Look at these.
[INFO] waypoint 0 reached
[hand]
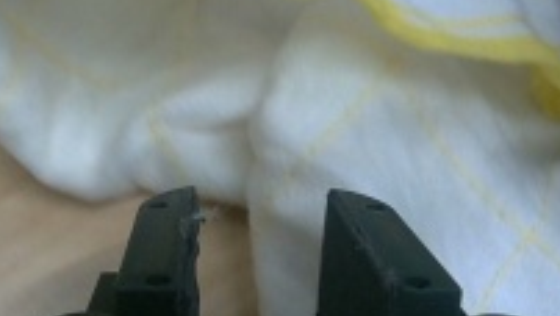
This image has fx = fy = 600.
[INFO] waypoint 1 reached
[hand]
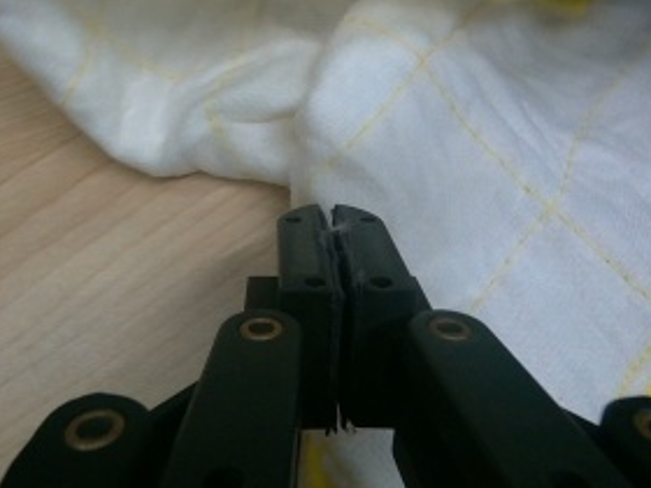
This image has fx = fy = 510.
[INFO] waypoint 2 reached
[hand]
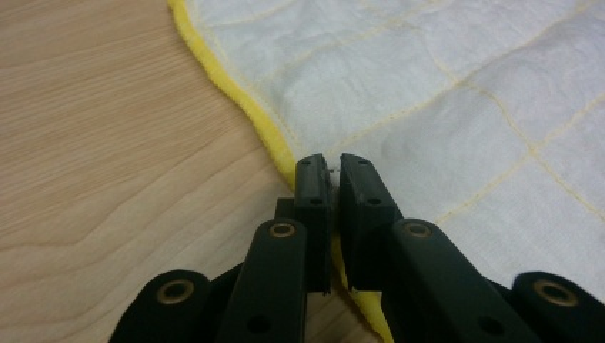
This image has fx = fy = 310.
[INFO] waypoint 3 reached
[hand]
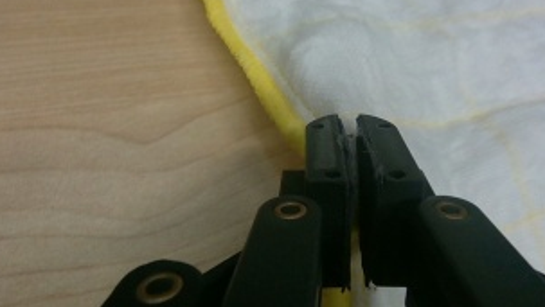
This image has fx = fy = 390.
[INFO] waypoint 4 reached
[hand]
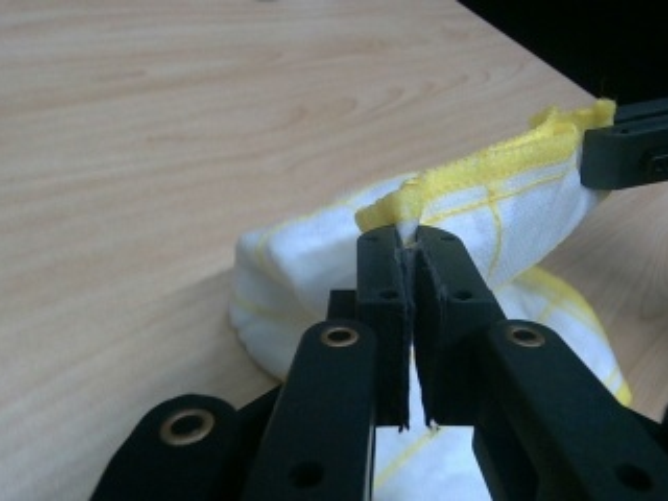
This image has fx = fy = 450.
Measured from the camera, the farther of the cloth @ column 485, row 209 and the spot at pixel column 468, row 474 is the spot at pixel column 468, row 474.
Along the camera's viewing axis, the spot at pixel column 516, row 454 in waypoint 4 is six centimetres out.
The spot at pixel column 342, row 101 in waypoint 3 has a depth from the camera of twelve centimetres.
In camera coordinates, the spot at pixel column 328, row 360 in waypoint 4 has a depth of seven centimetres.
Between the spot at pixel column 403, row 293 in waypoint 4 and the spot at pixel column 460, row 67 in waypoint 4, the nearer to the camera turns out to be the spot at pixel column 403, row 293 in waypoint 4.
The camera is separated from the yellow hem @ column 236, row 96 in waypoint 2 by fourteen centimetres.
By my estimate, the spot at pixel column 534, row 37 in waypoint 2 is fifteen centimetres from the camera.
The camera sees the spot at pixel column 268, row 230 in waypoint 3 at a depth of seven centimetres.
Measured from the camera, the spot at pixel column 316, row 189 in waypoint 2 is eight centimetres away.
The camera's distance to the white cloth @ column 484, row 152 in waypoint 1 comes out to twelve centimetres.
